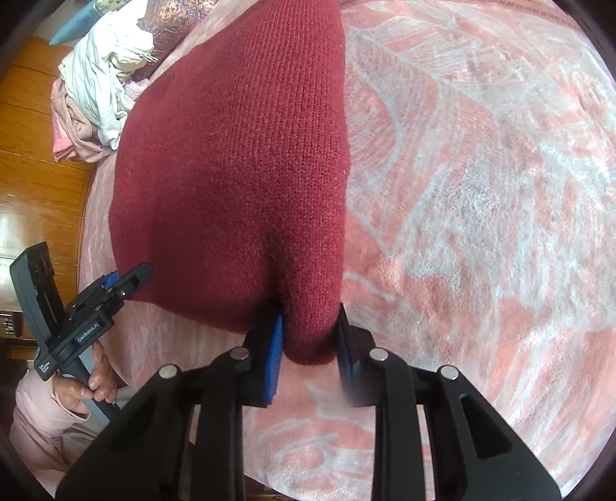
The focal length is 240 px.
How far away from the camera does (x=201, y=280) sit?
0.13 meters

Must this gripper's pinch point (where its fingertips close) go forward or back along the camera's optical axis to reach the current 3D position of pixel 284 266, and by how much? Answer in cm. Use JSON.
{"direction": "back", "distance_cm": 2.2}

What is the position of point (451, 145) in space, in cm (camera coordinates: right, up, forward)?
(7.7, 5.8, 10.2)

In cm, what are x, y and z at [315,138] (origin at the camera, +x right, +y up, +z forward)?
(0.3, 5.3, 10.0)

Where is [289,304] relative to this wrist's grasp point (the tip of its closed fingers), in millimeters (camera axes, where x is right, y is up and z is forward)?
(-11, 13, -21)

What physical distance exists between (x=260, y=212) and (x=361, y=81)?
0.11m

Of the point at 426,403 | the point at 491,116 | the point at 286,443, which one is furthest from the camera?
the point at 286,443

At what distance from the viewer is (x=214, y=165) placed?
0.384ft

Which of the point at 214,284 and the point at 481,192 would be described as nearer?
the point at 481,192

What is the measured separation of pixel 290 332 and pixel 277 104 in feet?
0.37

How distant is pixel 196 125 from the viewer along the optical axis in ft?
0.41

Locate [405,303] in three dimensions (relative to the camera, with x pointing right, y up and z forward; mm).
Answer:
(48, -25, 109)

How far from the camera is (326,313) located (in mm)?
105

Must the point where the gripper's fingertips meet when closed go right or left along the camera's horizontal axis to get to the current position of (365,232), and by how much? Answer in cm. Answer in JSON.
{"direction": "right", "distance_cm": 2.8}

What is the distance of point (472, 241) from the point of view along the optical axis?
9.5 centimetres

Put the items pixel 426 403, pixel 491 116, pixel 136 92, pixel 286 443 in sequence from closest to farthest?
pixel 426 403 < pixel 491 116 < pixel 286 443 < pixel 136 92

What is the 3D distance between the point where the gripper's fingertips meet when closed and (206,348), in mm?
110

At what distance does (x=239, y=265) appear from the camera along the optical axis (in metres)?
0.12

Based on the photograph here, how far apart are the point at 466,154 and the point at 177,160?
0.18 meters

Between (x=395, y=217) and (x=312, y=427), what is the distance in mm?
138

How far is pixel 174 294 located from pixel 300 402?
0.12m

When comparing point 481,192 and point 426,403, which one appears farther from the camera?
point 481,192

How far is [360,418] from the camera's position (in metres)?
0.11

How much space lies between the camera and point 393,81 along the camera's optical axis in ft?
0.39

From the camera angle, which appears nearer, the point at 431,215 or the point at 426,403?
the point at 426,403

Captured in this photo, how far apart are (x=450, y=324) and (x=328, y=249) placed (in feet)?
0.23

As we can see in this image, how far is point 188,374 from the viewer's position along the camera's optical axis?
7.0 cm
